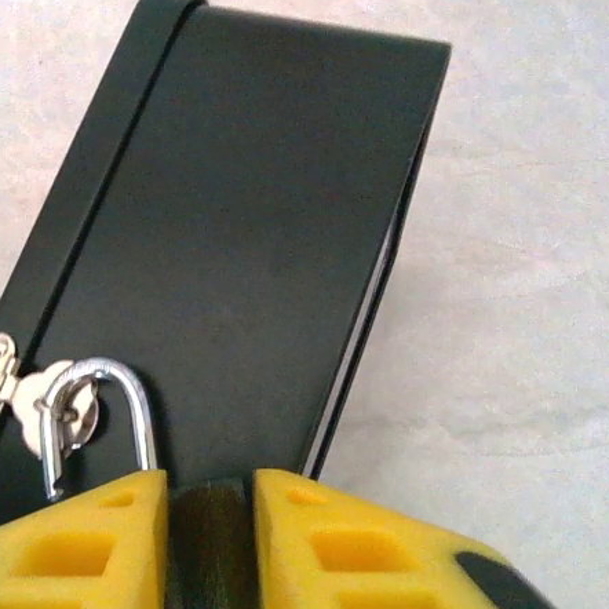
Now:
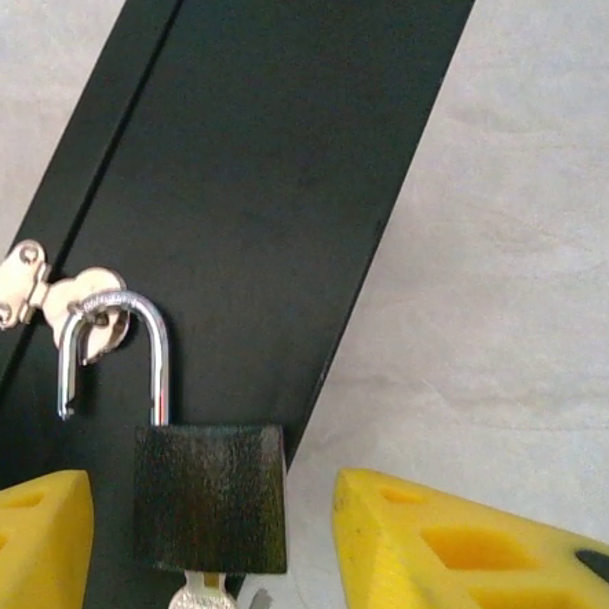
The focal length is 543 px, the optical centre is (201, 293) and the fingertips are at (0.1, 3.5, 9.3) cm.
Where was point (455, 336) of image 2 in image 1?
[448, 366]
